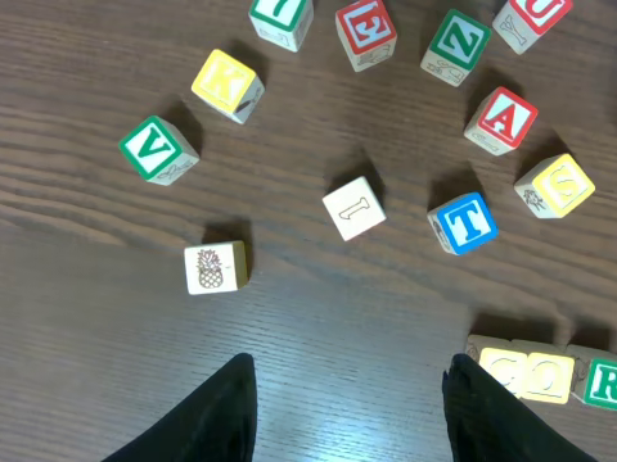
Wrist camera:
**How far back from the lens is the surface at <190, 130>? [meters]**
0.294 m

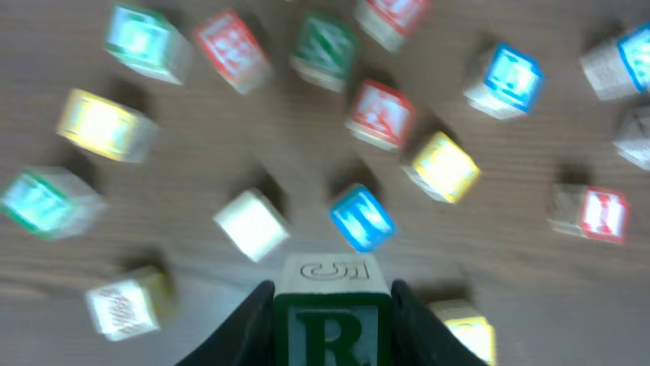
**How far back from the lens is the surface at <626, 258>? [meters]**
0.257 m

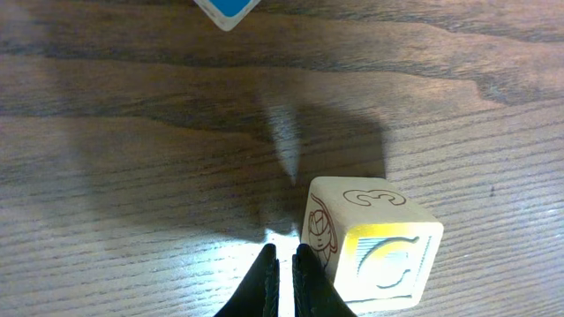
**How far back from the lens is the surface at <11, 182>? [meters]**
0.080 m

